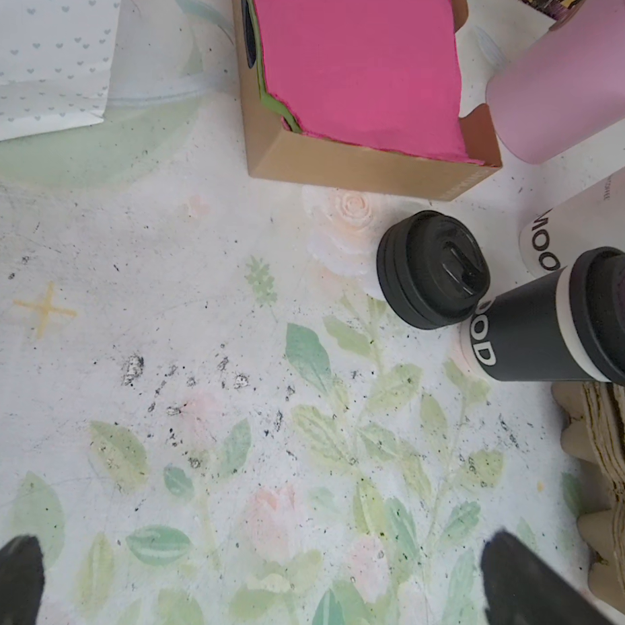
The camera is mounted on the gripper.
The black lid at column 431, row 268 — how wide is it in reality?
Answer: 8.8 centimetres
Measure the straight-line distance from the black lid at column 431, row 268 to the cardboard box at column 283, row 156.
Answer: 13.6 centimetres
